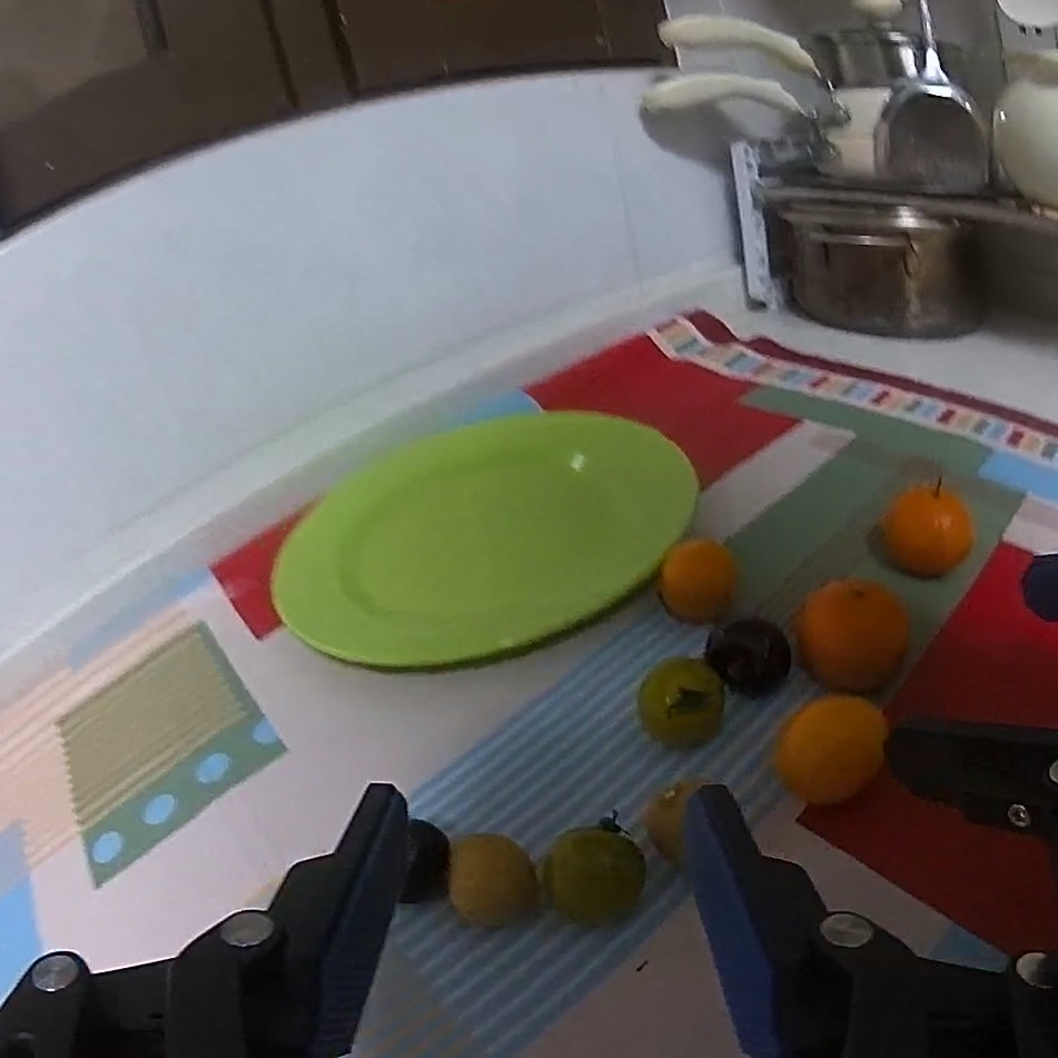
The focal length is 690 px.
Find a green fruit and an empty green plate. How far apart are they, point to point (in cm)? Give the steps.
Green fruit: pixel (595, 876), depth ≈ 17.4 cm
Empty green plate: pixel (487, 550), depth ≈ 33.9 cm
Difference in the image plane ≈ 11.2 cm
Depth difference = 33.9 − 17.4 = 16.5 cm
Distance = √(difference in the image plane² + depth difference²) = √(11.2² + 16.5²) = 19.9 cm
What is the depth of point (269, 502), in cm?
38.4
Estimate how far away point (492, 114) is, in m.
0.371
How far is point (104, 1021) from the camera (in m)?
0.061
